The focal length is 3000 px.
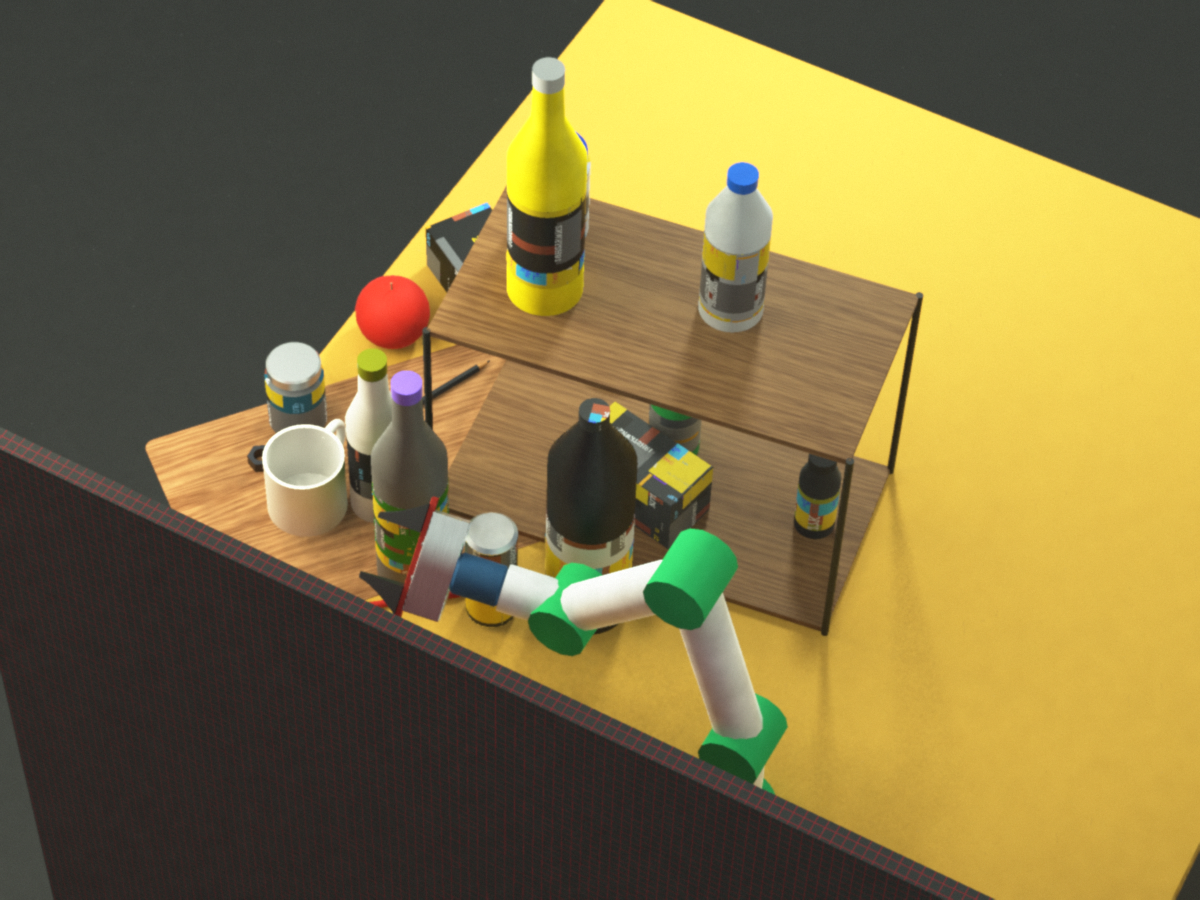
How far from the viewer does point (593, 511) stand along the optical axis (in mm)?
2905

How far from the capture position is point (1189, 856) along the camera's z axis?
9.598 feet

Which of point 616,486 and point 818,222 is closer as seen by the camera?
point 616,486

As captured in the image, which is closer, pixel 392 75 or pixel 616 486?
pixel 616 486

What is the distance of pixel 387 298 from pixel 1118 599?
2.764 feet

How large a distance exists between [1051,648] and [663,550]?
1.352ft

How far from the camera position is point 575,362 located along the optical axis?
2.921 m

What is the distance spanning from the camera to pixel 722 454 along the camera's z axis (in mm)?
3210

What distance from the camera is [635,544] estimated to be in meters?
3.133

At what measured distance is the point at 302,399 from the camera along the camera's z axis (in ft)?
10.361

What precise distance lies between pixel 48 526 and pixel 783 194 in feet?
3.698

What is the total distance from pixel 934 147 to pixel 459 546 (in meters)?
0.929

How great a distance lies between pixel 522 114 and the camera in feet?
11.578

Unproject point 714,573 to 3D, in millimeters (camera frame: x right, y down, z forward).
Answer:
(101, 109, 2657)

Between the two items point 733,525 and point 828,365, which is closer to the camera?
point 828,365

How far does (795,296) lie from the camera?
117.39 inches

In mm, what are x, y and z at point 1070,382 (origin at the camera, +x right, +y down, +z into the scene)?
(517, -74, 3296)
